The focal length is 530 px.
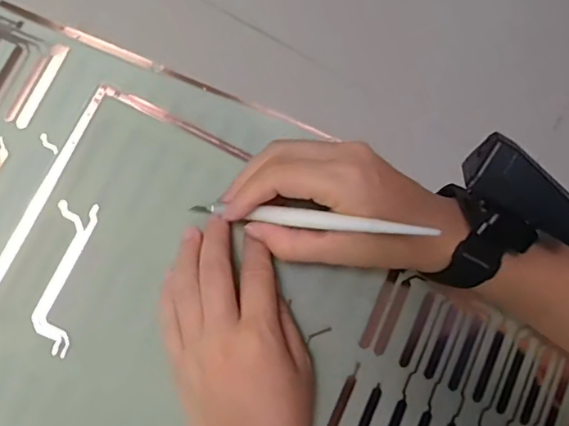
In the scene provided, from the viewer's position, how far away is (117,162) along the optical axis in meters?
0.33

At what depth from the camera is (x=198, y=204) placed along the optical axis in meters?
0.34

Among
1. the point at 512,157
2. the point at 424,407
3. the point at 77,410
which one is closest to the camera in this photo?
the point at 512,157

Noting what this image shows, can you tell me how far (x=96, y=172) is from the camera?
1.073 ft

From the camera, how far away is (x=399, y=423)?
345 mm

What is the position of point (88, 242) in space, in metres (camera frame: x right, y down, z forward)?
(-0.119, 0.018, 0.319)

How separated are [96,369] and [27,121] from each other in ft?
0.59

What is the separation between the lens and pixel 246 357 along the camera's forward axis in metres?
0.28

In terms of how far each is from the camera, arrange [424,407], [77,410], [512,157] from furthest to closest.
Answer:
[424,407], [77,410], [512,157]

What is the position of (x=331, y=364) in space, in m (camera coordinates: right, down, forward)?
(0.030, 0.097, 0.340)

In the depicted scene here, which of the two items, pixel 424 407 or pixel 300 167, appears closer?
pixel 300 167

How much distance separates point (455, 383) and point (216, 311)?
0.575 ft

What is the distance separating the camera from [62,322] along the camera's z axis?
31.2 centimetres

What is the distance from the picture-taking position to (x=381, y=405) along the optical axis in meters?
0.34

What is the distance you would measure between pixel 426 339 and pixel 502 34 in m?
1.90

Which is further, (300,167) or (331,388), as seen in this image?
(331,388)

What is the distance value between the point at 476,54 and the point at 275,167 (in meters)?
1.97

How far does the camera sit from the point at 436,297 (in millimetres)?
362

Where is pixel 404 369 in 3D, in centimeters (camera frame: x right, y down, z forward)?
(7.9, 10.4, 35.1)

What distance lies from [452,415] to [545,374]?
0.256 feet

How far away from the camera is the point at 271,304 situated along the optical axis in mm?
298
